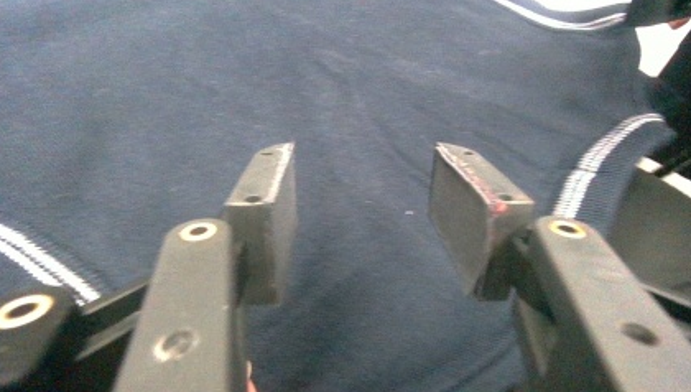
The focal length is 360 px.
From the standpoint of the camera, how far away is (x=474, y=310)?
0.463 ft

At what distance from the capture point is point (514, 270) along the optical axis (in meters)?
0.080

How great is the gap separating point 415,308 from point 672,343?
0.310 ft

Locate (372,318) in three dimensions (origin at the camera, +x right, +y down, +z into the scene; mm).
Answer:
(10, 46, 134)

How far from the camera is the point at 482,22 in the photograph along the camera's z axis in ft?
0.955

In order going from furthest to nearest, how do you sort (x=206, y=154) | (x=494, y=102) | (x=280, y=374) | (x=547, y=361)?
(x=494, y=102), (x=206, y=154), (x=280, y=374), (x=547, y=361)

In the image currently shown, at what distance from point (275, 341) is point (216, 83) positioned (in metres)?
0.152

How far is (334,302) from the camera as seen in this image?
0.136 m

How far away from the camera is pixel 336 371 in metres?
0.123

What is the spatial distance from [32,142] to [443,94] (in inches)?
8.64

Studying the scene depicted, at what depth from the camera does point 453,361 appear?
0.424 feet

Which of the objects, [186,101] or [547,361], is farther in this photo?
[186,101]

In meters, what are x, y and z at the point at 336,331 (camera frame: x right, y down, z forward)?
(-0.003, 0.049, 0.130)

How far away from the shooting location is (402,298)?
14.0cm

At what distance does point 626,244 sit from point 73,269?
258 millimetres

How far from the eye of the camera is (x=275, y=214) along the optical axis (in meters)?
0.084

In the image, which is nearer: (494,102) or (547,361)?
(547,361)
